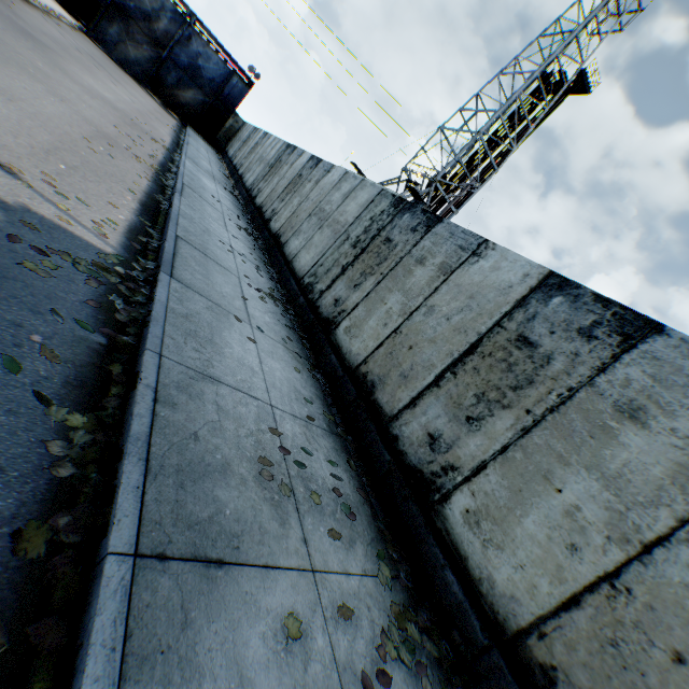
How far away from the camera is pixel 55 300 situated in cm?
304

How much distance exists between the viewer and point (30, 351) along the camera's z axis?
8.18 feet

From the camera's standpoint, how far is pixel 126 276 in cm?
422

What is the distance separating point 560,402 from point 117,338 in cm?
437

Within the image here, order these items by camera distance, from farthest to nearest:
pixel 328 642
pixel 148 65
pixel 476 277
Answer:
pixel 148 65 → pixel 476 277 → pixel 328 642

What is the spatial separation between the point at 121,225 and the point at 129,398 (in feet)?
12.0

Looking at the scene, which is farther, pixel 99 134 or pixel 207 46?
pixel 207 46

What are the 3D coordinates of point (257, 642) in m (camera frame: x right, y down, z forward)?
(-0.49, 1.69, 1.95)

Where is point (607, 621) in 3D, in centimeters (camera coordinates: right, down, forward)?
(196, 206, 256)

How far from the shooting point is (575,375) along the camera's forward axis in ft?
11.4

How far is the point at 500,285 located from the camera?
15.0 feet

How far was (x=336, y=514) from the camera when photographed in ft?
11.2

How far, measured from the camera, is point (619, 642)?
2.48 metres

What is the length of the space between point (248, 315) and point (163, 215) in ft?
10.6

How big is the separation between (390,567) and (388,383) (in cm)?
233

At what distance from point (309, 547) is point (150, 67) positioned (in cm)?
3509

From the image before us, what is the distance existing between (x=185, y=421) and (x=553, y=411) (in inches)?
136

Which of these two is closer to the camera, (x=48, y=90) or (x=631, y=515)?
(x=631, y=515)

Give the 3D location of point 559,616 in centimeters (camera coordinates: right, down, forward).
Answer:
(171, 217, 275)

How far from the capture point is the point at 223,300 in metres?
5.38

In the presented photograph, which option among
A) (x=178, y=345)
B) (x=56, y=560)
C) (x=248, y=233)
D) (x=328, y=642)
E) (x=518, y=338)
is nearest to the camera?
(x=56, y=560)

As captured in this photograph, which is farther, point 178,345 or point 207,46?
point 207,46

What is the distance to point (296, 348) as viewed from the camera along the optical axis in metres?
6.28
